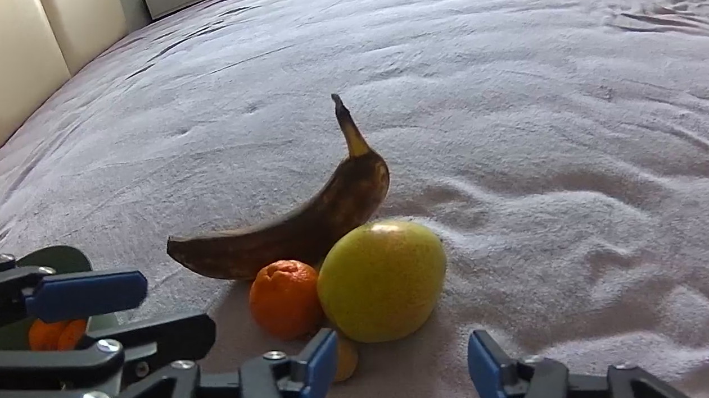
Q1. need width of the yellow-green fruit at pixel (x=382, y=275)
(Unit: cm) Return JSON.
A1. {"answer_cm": 6.4}

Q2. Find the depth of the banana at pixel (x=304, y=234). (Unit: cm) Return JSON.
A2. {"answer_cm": 26.4}

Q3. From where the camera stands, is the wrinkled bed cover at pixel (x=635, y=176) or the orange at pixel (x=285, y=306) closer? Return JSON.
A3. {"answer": "orange"}

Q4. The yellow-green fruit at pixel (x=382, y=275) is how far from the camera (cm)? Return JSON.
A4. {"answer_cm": 19.9}

